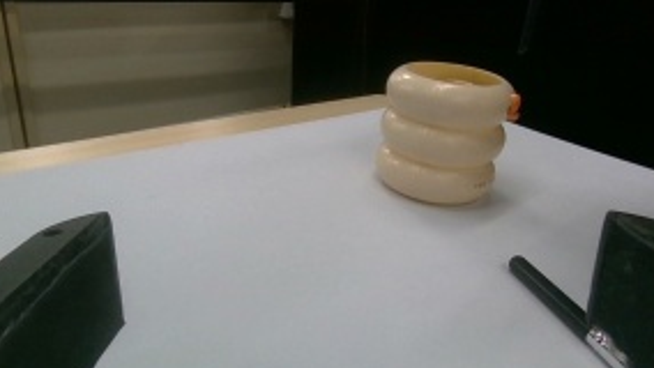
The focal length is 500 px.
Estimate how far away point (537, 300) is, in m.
0.307
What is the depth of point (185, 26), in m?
1.621
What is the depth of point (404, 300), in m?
0.296
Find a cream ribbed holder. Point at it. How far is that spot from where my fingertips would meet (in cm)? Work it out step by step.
Where the fingertips would meet: pixel (344, 231), depth ~ 11.4 cm
Cream ribbed holder: pixel (452, 100), depth ~ 36.7 cm
Ahead = object depth - fingertip depth = 36.7 - 11.4 = 25.3 cm
Right of the fingertips ~ 10.1 cm
Down from the fingertips ~ -8.0 cm
Straight-line distance = sqrt(ahead**2 + right**2 + down**2) = sqrt(25.3**2 + 10.1**2 + (-8.0)**2) = 28.4 cm
